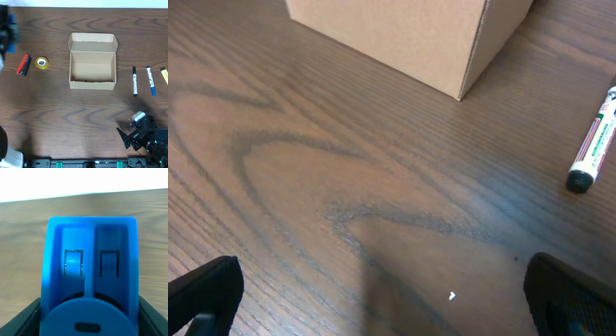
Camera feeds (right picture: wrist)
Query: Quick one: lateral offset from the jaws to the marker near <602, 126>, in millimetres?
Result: right: 153 mm
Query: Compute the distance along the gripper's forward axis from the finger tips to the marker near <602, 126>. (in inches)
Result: 5.1 in
